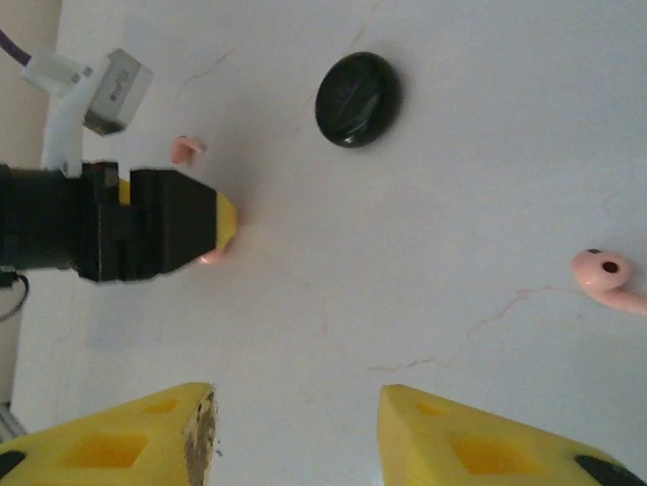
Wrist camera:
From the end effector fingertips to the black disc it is 175 mm.
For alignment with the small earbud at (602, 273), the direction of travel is right.
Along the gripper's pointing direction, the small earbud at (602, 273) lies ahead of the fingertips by 60 mm.
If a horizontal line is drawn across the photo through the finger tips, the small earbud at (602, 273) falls above it.
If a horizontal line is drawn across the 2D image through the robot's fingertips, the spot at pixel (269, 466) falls below it.
